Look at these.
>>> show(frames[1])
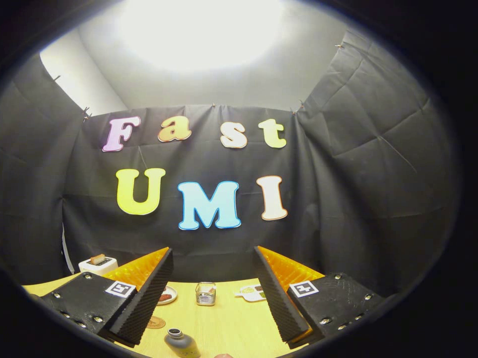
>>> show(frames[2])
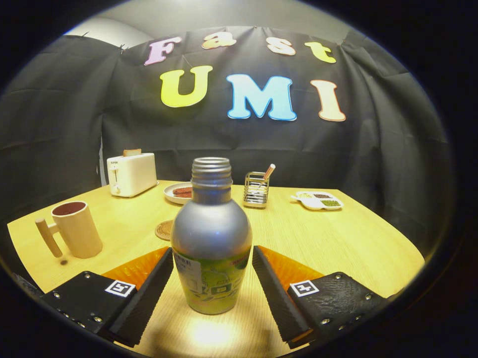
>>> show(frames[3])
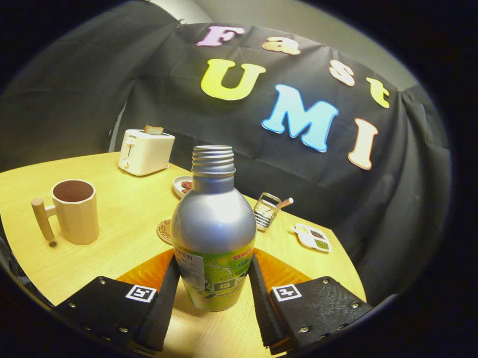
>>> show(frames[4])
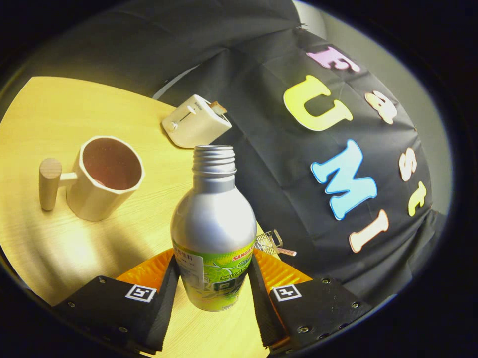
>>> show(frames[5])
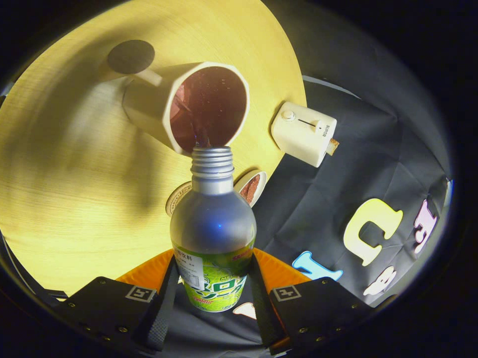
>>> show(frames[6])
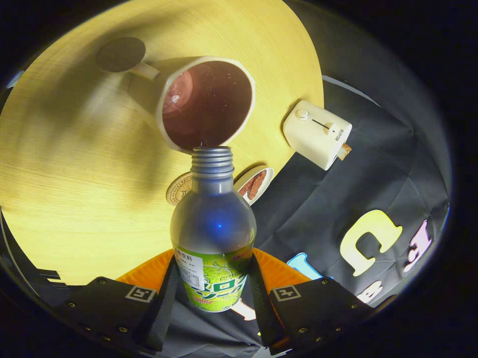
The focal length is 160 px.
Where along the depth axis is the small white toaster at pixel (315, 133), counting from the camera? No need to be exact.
359 mm
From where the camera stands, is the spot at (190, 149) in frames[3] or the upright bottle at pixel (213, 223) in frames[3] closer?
the upright bottle at pixel (213, 223) in frames[3]
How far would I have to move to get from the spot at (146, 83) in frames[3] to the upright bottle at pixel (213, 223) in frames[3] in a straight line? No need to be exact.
1190 mm
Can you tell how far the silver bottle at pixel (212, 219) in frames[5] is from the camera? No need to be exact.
91 mm
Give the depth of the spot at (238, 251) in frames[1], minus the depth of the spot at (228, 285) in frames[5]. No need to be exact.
683 mm
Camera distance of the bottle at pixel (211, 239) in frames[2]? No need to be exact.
93 mm
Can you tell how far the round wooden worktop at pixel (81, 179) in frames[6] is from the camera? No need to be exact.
161 mm
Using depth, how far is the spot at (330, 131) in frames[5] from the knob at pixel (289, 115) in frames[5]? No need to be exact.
123 mm
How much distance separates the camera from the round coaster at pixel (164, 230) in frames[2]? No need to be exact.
309 mm
